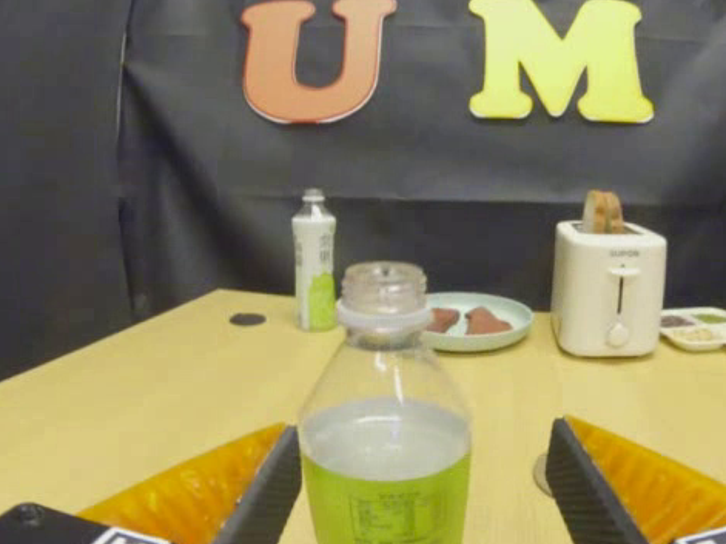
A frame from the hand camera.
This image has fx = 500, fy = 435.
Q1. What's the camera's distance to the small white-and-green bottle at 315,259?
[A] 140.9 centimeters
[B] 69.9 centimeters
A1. [B]

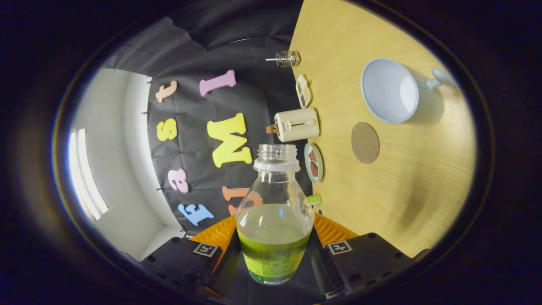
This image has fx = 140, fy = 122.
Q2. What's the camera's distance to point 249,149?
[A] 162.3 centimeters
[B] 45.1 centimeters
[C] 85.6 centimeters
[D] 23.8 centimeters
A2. [C]

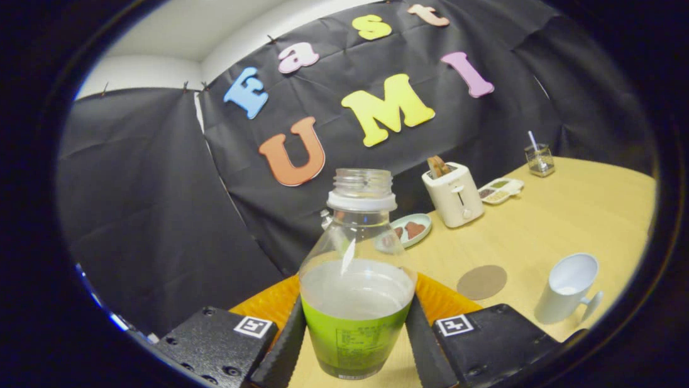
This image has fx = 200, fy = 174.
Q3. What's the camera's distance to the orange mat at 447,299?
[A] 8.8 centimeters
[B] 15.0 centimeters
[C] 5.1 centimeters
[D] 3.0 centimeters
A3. [A]

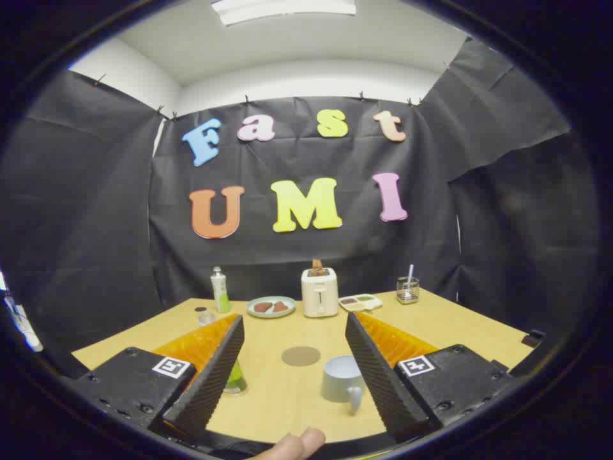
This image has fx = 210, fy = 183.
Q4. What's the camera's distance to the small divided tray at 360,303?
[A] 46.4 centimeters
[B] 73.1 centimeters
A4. [B]

